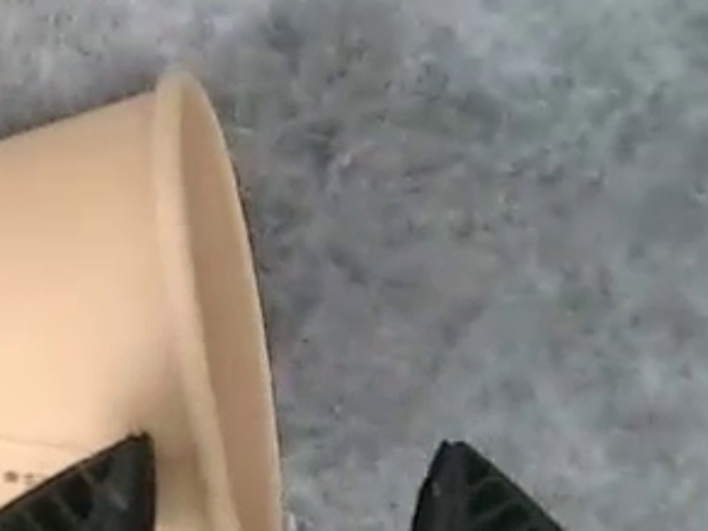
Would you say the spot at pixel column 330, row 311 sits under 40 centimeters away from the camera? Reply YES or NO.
YES
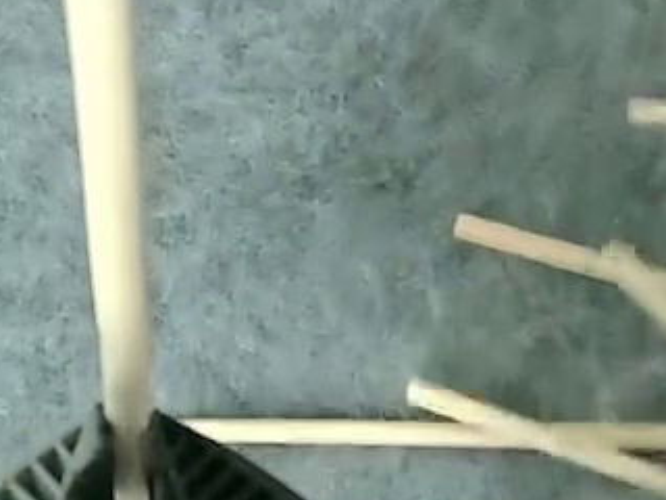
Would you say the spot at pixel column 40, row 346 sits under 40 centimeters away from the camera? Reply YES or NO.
YES
